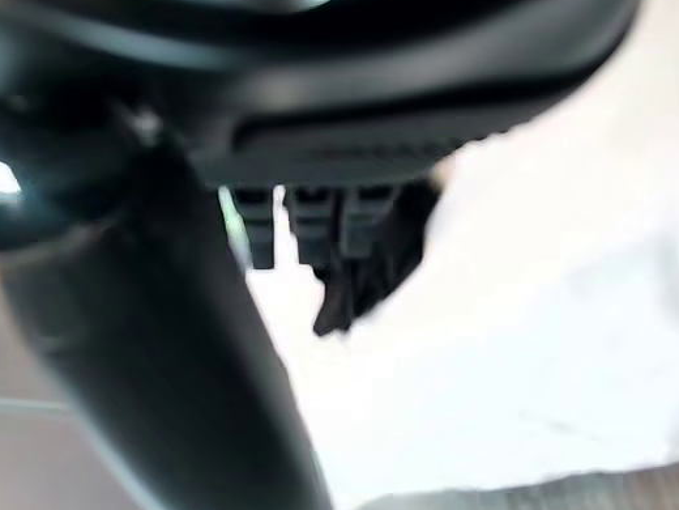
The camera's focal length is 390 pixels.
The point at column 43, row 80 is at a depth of 5.6 centimetres.
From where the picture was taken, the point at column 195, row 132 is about 6.4 centimetres away.
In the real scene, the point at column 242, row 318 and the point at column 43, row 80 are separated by 5.3 centimetres, point to point.
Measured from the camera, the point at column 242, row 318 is 8.2 centimetres away.
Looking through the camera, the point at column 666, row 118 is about 16.2 centimetres away.
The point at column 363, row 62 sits 5.8 centimetres from the camera.
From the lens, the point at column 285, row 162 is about 7.3 centimetres away.
